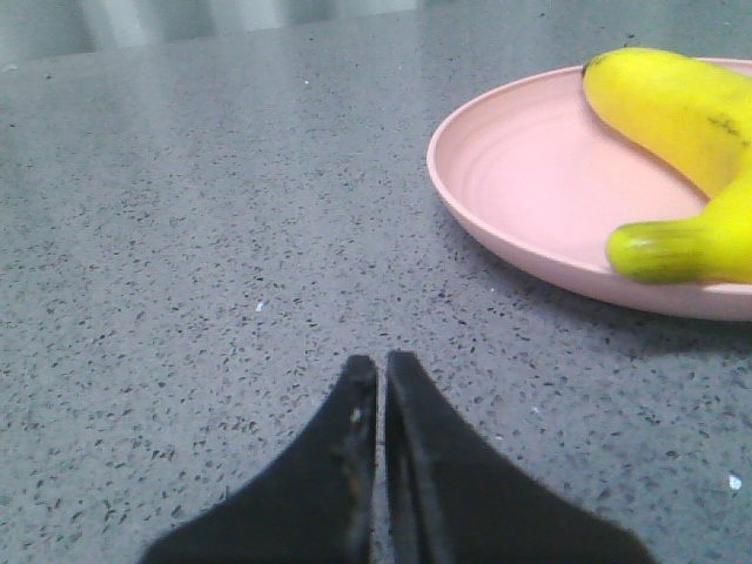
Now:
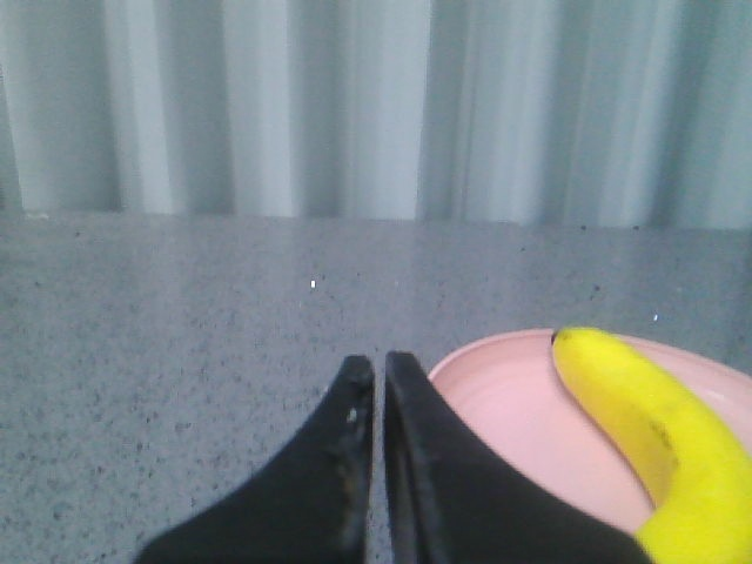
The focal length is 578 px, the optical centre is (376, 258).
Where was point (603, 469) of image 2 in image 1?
[650, 192]
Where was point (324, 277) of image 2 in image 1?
[319, 75]
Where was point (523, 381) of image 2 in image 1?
[552, 126]
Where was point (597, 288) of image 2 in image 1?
[631, 36]
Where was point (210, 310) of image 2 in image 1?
[198, 121]
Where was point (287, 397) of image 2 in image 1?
[289, 183]
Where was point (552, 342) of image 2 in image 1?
[583, 76]
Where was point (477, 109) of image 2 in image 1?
out of view
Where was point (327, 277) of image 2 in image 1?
[322, 74]
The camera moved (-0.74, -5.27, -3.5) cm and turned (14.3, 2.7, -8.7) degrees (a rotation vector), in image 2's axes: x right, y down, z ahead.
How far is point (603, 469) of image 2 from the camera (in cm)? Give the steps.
In image 1: (650, 192)
Lens distortion: small
With the camera's turn undone = (650, 192) rotated by (-14.3, -2.7, 8.7) degrees = (616, 376)
Disparity in y = 376 - 469 = -93 px
Pixels from centre = 376 - 258 = 118 px
Depth = (focal length * move down - pixels from centre * move ahead) / disparity = (578 * (-5.27) - 118 * (-3.5)) / (-93) = (-3046.06 - (-413)) / (-93) = -2633.06 / (-93) = 28.3 cm
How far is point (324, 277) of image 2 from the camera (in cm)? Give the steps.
In image 1: (319, 75)
Lens distortion: small
With the camera's turn undone = (319, 75) rotated by (-14.3, -2.7, 8.7) degrees = (311, 216)
Disparity in y = 216 - 277 = -61 px
Pixels from centre = 216 - 258 = -42 px
Depth = (focal length * move down - pixels from centre * move ahead) / disparity = (578 * (-5.27) - (-42) * (-3.5)) / (-61) = (-3046.06 - 147) / (-61) = -3193.06 / (-61) = 52.3 cm
